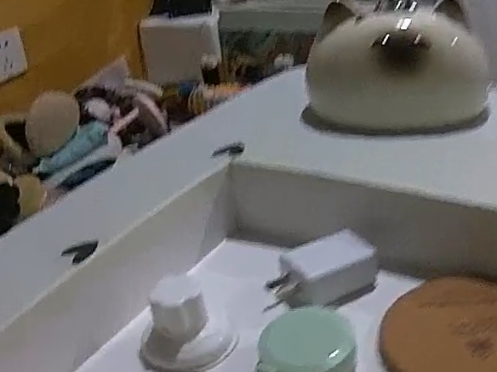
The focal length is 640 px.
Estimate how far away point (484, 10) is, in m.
1.184
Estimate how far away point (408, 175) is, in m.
0.500
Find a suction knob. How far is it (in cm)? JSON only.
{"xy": [185, 333], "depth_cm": 32.3}
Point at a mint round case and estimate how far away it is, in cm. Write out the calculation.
Position in the image: (308, 357)
Opposite edges: (257, 353), (357, 353)
Size in pixels = 357 - 257 = 100 px
Physical size ~ 4.9 cm
Distance from the camera = focal length * physical size / size in pixels = 640 * 4.9 / 100 = 31.4 cm
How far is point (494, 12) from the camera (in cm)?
117.5
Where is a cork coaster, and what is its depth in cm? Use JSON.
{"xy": [470, 341], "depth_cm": 31.5}
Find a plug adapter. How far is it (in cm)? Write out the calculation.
Position in the image: (331, 267)
Opposite edges: (279, 287), (376, 257)
Size in pixels = sqrt((376 - 279)**2 + (287 - 257)**2) = 102 px
Physical size ~ 5.8 cm
Distance from the camera = focal length * physical size / size in pixels = 640 * 5.8 / 102 = 36.4 cm
